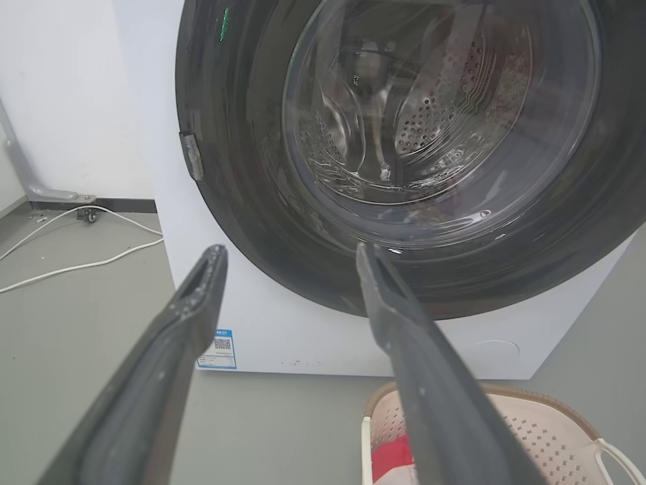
Question: Ranking the spot at pixel (196,438) and the spot at pixel (208,180) by distance from the camera, which comes out farther?
Answer: the spot at pixel (196,438)

Question: Say the depth of the spot at pixel (192,153). [cm] Round it. Say it as you would aloud.
Answer: thirty-two centimetres

Question: Camera-to-spot at pixel (170,29) range, in cm? Round it. Say it as you would aloud.
Answer: twenty-eight centimetres

Question: Please give distance of the spot at pixel (208,180) from the spot at pixel (170,29). [cm] Round it. Say it as you would aloud.
Answer: fourteen centimetres

